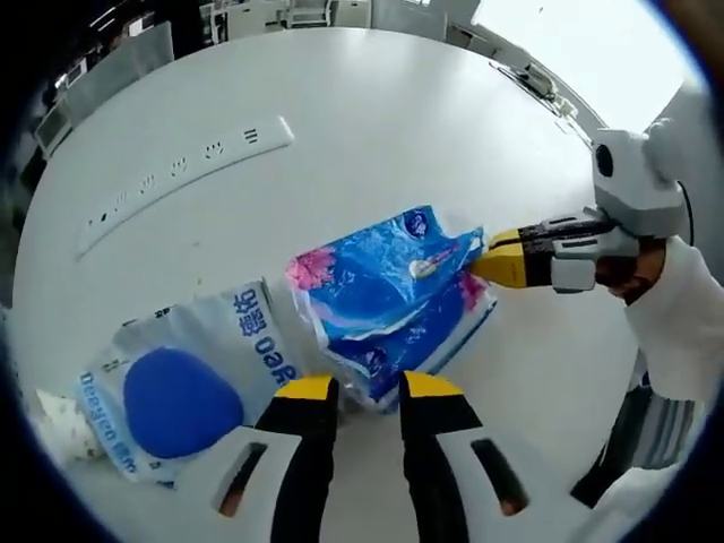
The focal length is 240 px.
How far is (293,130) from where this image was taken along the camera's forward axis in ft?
0.687

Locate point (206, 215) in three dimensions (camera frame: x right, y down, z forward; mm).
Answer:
(-132, -43, 158)

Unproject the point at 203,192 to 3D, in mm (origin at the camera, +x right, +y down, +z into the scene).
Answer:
(-145, -66, 164)

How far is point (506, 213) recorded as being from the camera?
23.0 centimetres

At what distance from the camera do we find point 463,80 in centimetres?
39.2

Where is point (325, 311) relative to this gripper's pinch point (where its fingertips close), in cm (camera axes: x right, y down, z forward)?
(-2.1, -2.7, 0.2)

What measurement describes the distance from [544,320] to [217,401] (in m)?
0.282

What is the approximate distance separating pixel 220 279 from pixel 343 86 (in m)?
0.298

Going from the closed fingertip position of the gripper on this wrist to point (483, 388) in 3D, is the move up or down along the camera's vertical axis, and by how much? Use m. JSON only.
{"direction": "down", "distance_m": 0.043}

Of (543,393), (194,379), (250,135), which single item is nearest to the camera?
(194,379)

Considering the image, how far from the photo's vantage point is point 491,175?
0.250 meters

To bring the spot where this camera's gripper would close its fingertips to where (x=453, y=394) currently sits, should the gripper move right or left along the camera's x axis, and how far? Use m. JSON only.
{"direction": "right", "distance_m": 0.040}

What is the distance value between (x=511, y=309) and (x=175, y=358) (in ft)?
0.862

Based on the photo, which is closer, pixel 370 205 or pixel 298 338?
pixel 298 338

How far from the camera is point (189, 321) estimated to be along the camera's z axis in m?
0.116

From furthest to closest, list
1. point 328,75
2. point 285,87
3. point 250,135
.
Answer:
point 328,75, point 285,87, point 250,135

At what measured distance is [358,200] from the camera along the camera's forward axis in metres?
0.191

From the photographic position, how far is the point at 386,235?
0.160 m

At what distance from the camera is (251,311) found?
0.125 metres

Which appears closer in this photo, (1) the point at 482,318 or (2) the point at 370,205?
(1) the point at 482,318

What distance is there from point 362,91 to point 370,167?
0.166m

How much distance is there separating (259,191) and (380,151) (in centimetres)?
12.4

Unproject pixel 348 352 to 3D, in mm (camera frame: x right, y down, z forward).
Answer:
(-10, 43, 118)

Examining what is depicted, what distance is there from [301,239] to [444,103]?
1.069 ft

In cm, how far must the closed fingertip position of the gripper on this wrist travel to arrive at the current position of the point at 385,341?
1.6

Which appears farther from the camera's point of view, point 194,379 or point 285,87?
point 285,87

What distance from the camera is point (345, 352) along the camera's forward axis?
0.118m
